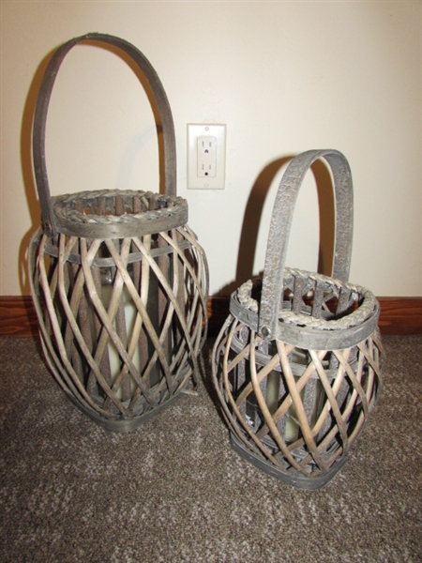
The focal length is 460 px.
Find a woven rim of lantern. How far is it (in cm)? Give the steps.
Pixel: (307, 322)
Endpoints: (230, 309), (376, 320)
Span in the image = sqrt((376 - 230)^2 + (320 - 309)^2) = 146 px
Physical span ≈ 16.6 cm
Distance from the camera = focal length * physical span / span in the image = 460 * 16.6 / 146 = 52.3 cm
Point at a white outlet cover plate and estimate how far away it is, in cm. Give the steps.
Pixel: (193, 156)
Endpoints: (205, 123), (206, 189)
Span in the image = sqrt((206 - 205)^2 + (189 - 123)^2) = 66 px
Physical span ≈ 11.9 cm
Distance from the camera = focal length * physical span / span in the image = 460 * 11.9 / 66 = 82.9 cm
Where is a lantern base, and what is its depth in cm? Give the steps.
Pixel: (127, 421)
Endpoints: (84, 414), (192, 391)
Span in the image = sqrt((192 - 84)^2 + (414 - 391)^2) = 110 px
Physical span ≈ 16.2 cm
Distance from the camera = focal length * physical span / span in the image = 460 * 16.2 / 110 = 67.7 cm
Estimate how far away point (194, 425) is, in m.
0.71
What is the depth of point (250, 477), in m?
0.63
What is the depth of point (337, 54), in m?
0.79
